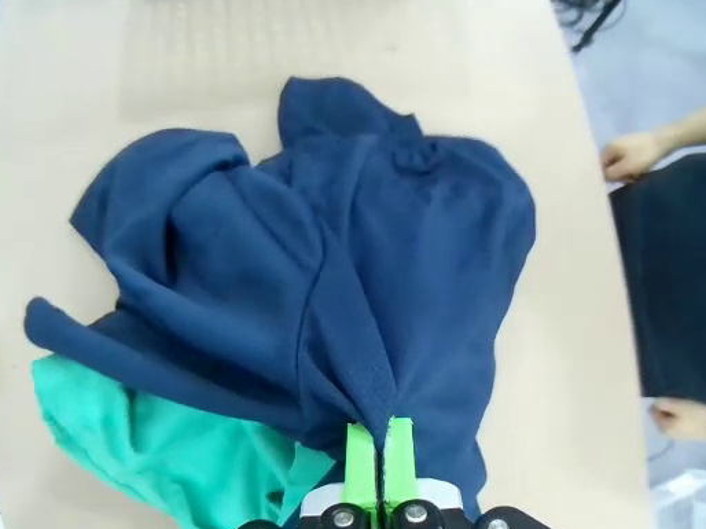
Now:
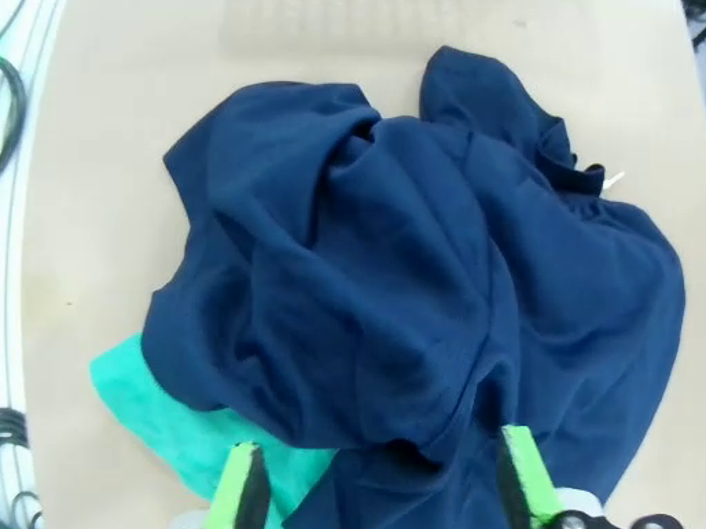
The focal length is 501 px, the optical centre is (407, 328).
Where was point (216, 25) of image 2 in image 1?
[113, 91]
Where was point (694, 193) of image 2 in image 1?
[575, 180]
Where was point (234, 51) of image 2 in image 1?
[131, 114]
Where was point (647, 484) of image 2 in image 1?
[572, 458]
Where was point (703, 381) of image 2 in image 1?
[611, 354]
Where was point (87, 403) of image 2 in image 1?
[42, 457]
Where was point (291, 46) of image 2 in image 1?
[182, 102]
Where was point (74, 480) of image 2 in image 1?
out of view
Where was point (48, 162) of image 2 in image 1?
out of view
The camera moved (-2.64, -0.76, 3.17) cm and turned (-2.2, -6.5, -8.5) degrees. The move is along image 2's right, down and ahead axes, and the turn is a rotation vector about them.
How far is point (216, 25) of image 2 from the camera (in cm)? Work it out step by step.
Match in image 1: (113, 91)
Lens distortion: too large to triangulate
Depth by eye: about 32.6 cm
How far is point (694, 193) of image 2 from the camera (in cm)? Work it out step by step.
Match in image 1: (575, 180)
Lens distortion: too large to triangulate
Depth by eye: about 37.8 cm
